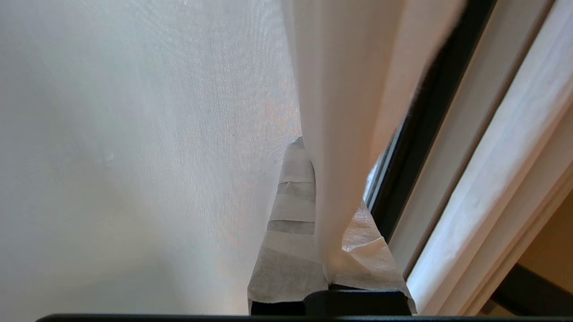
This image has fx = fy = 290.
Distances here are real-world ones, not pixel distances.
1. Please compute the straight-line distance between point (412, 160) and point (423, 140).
0.059 m
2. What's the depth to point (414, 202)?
0.722 m
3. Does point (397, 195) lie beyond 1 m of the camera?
no
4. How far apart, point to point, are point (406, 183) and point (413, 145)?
0.100 m
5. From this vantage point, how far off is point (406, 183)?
0.722 m
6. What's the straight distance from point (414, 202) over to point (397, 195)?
0.044 m
